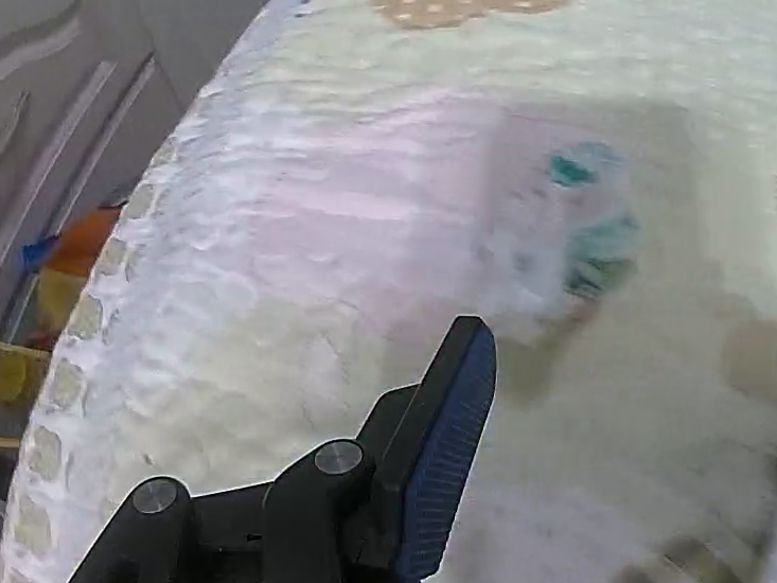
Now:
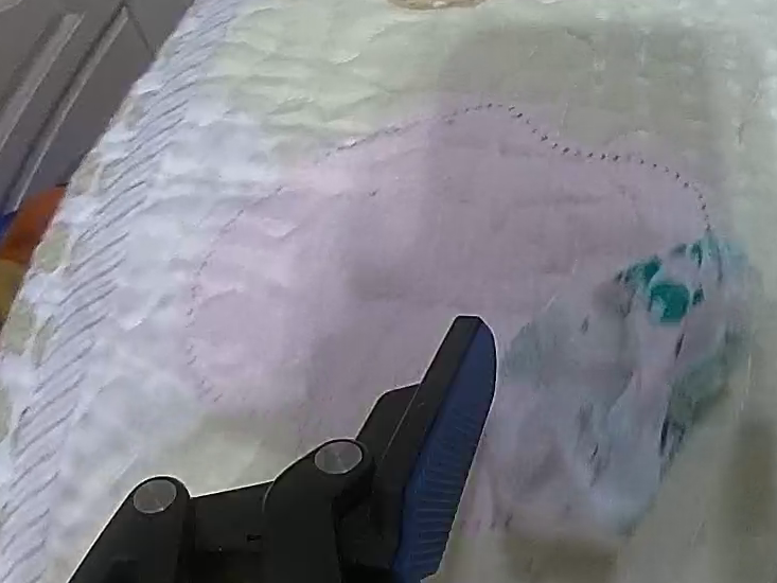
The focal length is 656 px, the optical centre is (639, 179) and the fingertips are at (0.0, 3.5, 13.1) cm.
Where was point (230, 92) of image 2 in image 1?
[278, 90]
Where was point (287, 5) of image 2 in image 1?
[319, 30]
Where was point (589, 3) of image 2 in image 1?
[541, 21]
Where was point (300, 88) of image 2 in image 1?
[330, 87]
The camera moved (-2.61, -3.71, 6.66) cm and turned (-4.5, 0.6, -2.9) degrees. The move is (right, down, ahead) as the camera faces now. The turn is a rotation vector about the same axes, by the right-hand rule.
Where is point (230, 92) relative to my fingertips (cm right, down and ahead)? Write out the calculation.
In image 1: (278, 90)
Lens distortion: noticeable, but triangulation still works here
Without the rotation = (278, 90) rotated by (4.5, -0.6, 2.9) degrees = (270, 17)
Parallax in y = 17 - 92 = -75 px
Pixels from centre = 17 - 179 = -162 px
Depth = (focal length * move down - pixels from centre * move ahead) / parallax = (656 * (-3.71) - (-162) * 6.66) / (-75) = (-2433.76 - (-1078.92)) / (-75) = -1354.84 / (-75) = 18.1 cm
Right of the camera ≈ -13.3 cm
Down from the camera ≈ -2.8 cm
From the fingertips = (right, down, depth) - fingertips = (-13.3, -2.8, 18.1) - (0.0, 3.5, 13.1) = (-13.3, -6.3, 5.0) cm
Between the fingers? no
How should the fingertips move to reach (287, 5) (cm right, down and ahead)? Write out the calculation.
In image 1: (319, 30)
Lens distortion: noticeable, but triangulation still works here
Without the rotation = (319, 30) rotated by (4.5, -0.6, 2.9) degrees = (313, -43)
Parallax in y = -43 - 5 = -48 px
Pixels from centre = -43 - 179 = -222 px
Depth = (focal length * move down - pixels from centre * move ahead) / parallax = (656 * (-3.71) - (-222) * 6.66) / (-48) = (-2433.76 - (-1478.52)) / (-48) = -955.24 / (-48) = 19.9 cm
Right of the camera ≈ -12.3 cm
Down from the camera ≈ -6.0 cm
From the fingertips = (right, down, depth) - fingertips = (-12.3, -6.0, 19.9) - (0.0, 3.5, 13.1) = (-12.3, -9.5, 6.8) cm
Between the fingers? no
